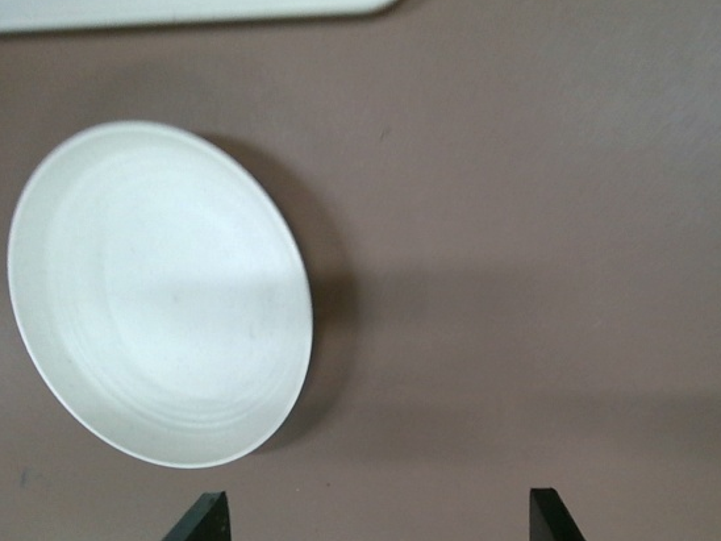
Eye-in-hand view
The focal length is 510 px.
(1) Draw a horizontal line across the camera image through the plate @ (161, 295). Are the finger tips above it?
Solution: no
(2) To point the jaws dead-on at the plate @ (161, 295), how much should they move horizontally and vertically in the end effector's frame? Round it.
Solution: left: 14 cm; up: 5 cm
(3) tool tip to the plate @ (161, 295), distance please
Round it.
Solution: 21 cm
